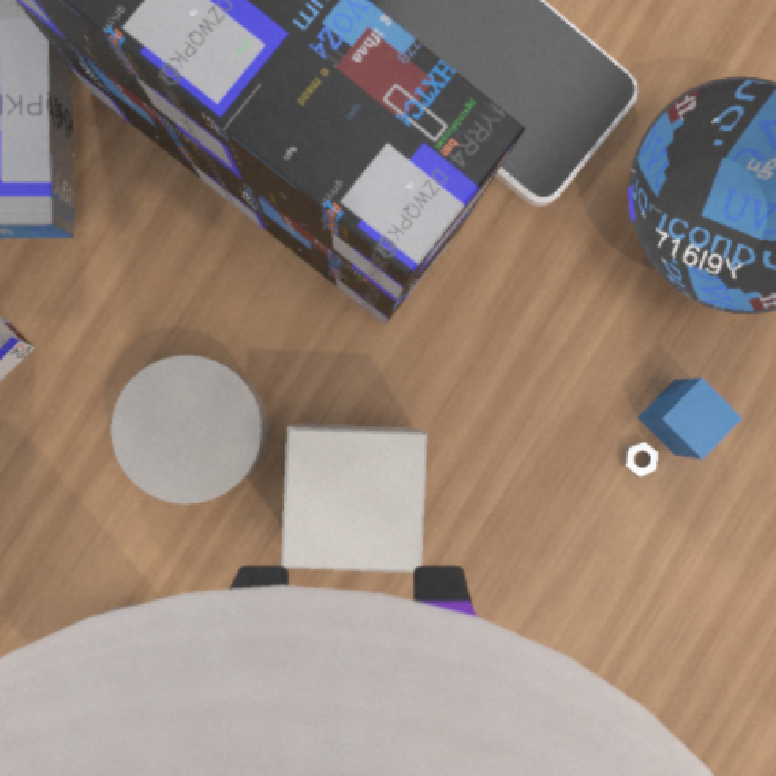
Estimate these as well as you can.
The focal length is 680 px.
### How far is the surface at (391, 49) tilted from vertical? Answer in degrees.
Approximately 90°

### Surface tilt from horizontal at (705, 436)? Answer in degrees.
Approximately 0°

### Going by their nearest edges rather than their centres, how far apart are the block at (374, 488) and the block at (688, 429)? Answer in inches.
Approximately 4.0 inches

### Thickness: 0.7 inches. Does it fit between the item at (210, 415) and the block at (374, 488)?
No

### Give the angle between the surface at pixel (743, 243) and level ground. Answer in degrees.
Approximately 0°

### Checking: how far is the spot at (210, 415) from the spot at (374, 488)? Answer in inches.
Approximately 3.0 inches

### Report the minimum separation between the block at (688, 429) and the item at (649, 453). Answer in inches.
Approximately 0.3 inches

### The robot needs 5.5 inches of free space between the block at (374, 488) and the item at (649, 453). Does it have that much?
No

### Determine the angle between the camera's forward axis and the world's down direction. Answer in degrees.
Approximately 4°

